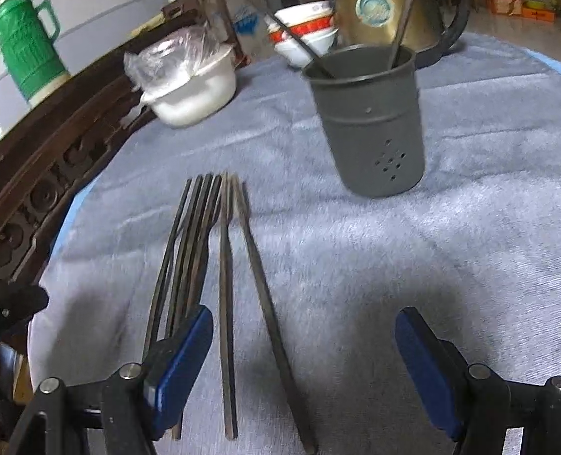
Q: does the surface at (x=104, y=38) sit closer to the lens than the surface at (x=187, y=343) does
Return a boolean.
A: false
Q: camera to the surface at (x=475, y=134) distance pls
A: 23.4 centimetres
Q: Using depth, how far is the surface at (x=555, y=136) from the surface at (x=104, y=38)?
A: 211.5 centimetres
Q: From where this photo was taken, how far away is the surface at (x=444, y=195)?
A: 20.0 centimetres
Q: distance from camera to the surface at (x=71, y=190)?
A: 49.6 centimetres
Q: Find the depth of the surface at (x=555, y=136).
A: 19.3 centimetres
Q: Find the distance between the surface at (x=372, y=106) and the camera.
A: 17.0 centimetres
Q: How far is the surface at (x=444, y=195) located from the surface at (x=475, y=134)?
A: 9.6 centimetres
